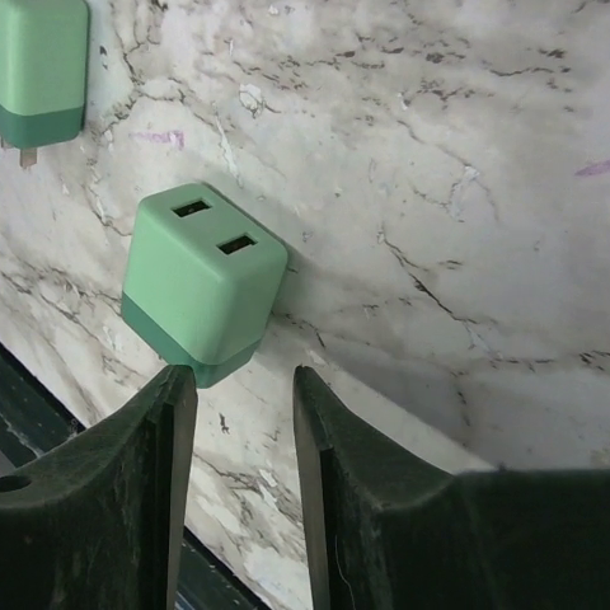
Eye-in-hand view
Question: If the green strip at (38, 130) were nudged slightly to the right from the camera's view, would the green strip and the green plug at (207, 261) end up closer together or further apart? Format: JSON
Answer: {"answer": "closer together"}

Question: If you reflected this image in a mirror held along its side edge, would the reflection show the green plug to the left or right of the green strip? Format: JSON
Answer: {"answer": "left"}

Question: When handing tools across in bottom-to-top image order, which of the green plug or the green strip passes over last? Format: JSON
Answer: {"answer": "the green strip"}

